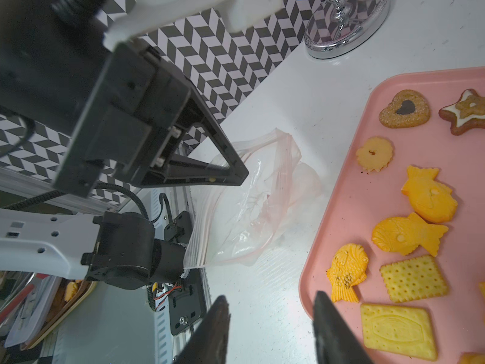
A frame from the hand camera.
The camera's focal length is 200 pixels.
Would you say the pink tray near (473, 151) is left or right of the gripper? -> right
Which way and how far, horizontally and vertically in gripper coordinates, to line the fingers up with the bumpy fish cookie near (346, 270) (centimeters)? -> 9.1 to the right; 8.4 down
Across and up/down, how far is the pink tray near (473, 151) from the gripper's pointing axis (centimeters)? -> 21.5 to the right; 2.8 up
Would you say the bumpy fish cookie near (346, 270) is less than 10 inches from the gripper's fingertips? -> yes
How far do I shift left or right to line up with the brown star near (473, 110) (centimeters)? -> 22.3 to the right
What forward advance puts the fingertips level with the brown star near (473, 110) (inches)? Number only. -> 6.7
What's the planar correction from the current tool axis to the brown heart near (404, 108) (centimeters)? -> 18.0 to the right; 5.8 up
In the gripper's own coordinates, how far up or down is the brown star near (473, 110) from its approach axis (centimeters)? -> 6.2 up
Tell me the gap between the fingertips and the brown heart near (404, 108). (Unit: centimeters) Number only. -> 28.4
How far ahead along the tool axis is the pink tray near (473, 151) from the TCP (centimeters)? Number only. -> 14.2
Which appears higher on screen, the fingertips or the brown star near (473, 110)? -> the brown star near (473, 110)
